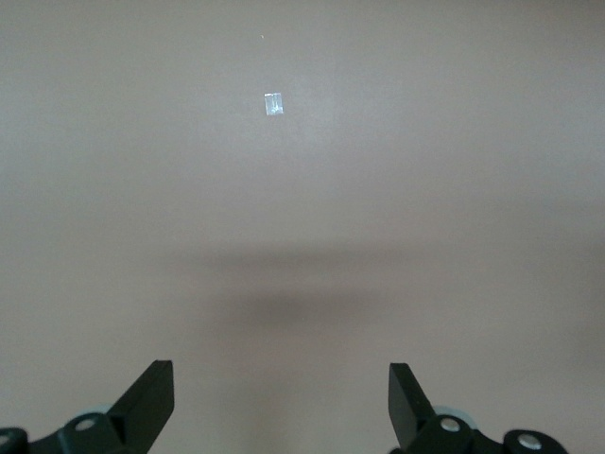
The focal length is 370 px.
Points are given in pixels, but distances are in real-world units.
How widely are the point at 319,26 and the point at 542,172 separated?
394mm

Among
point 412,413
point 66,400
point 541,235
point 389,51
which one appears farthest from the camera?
point 66,400

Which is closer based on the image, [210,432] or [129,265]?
[129,265]

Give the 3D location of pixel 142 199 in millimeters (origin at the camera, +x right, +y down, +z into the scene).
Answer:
(-248, -49, 555)

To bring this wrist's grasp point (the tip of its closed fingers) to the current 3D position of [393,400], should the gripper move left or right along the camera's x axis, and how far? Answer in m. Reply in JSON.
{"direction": "right", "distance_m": 0.044}

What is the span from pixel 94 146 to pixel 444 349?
2.084 ft

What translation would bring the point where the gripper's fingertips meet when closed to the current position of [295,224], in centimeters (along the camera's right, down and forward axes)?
(-0.5, -7.2, 40.0)

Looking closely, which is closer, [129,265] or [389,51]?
[389,51]

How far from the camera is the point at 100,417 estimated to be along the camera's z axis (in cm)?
10.8

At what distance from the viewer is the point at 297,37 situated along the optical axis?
0.511m

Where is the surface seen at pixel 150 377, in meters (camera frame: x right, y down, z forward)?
(-0.056, 0.054, 0.133)

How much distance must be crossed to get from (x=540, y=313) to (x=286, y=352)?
42.0 cm

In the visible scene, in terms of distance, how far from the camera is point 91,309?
0.589 m

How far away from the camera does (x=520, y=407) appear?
62.7cm

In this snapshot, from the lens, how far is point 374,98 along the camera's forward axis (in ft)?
1.730

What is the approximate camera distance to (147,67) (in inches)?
20.38

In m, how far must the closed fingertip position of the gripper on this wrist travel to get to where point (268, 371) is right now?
0.481

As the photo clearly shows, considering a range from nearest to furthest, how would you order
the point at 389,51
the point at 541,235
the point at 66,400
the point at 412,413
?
the point at 412,413
the point at 389,51
the point at 541,235
the point at 66,400

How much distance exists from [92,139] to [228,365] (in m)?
0.411

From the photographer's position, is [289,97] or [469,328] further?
[469,328]

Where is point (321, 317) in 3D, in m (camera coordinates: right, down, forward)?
(0.027, 0.139, 0.593)

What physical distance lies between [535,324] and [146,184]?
65.8 cm

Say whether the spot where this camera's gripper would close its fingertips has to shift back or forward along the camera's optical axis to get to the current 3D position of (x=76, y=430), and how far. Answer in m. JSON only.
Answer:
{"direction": "back", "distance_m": 0.063}

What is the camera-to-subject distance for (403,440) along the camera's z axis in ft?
0.413

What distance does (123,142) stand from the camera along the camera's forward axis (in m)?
0.538

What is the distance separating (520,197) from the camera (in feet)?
1.826

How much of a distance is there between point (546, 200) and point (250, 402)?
1.899ft
